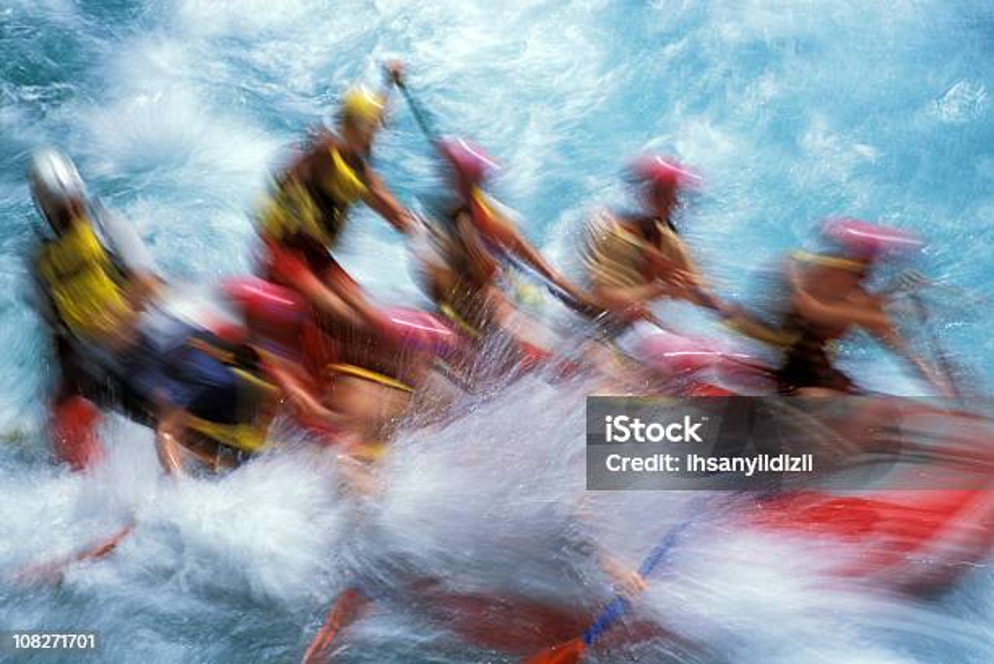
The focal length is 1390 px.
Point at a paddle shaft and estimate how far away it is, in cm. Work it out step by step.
Location: (624, 601)
Edge pixels: (585, 643), (686, 521)
Span in pixels = sqrt((686 - 585)**2 + (643 - 521)**2) = 158 px
Real span ~ 49.6 cm
Depth = focal length * real span / span in pixels = 1390 * 49.6 / 158 = 436.4 cm
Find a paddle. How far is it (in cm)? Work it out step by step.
Location: (67, 560)
Edge pixels: (18, 580), (133, 528)
Span in pixels = sqrt((133 - 18)**2 + (580 - 528)**2) = 126 px
Real span ~ 41.4 cm
Depth = focal length * real span / span in pixels = 1390 * 41.4 / 126 = 456.7 cm
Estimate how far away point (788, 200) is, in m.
5.24
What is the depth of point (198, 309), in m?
4.95
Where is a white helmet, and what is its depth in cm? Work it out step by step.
Location: (54, 182)
Edge pixels: (46, 148), (62, 211)
Span in pixels = sqrt((62 - 46)**2 + (211 - 148)**2) = 65 px
Real span ~ 22.2 cm
Depth = focal length * real span / span in pixels = 1390 * 22.2 / 65 = 474.7 cm
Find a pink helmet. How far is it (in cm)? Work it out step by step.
Location: (869, 237)
Edge pixels: (822, 229), (921, 245)
Span in pixels = sqrt((921 - 822)**2 + (245 - 229)**2) = 100 px
Real span ~ 34.0 cm
Depth = focal length * real span / span in pixels = 1390 * 34.0 / 100 = 472.6 cm
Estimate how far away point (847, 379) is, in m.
4.74
